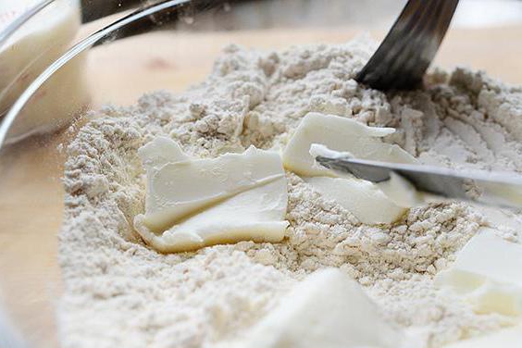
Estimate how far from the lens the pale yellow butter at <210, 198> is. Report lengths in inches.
Around 10.4 in.
